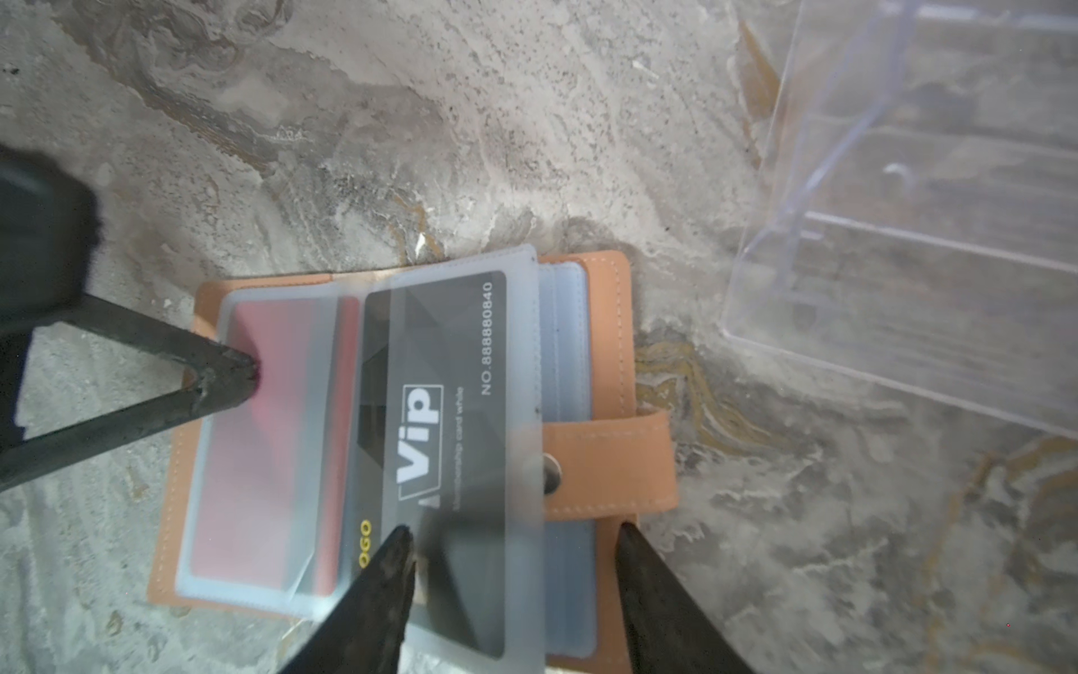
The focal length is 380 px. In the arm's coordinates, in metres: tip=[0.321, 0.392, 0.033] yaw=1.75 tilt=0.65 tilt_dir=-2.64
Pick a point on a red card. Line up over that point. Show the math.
Red card: pixel (273, 438)
Going straight down, the gripper lands at: (519, 547)
Offset right in the picture ~ -0.086 m
Offset up in the picture ~ 0.021 m
Picture right, in the arm's axes = (cos(yaw), sin(yaw)) = (cos(1.75), sin(1.75)) = (-0.178, 0.984)
Picture up, in the arm's axes = (-sin(yaw), cos(yaw)) = (-0.984, -0.178)
Move = offset right * picture right + offset up * picture up = -0.086 * (-0.178, 0.984) + 0.021 * (-0.984, -0.178) = (-0.005, -0.088) m
New position = tip + move = (0.321, 0.392) + (-0.005, -0.088) = (0.316, 0.304) m
Distance to move = sqrt((-0.005)**2 + (-0.088)**2) = 0.088 m
Lined up to begin with (within 0.02 m)? 0.088 >= 0.02, so no
